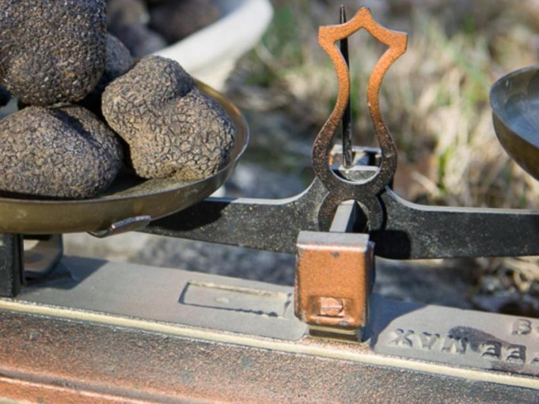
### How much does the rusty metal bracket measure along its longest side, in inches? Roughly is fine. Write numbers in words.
four inches

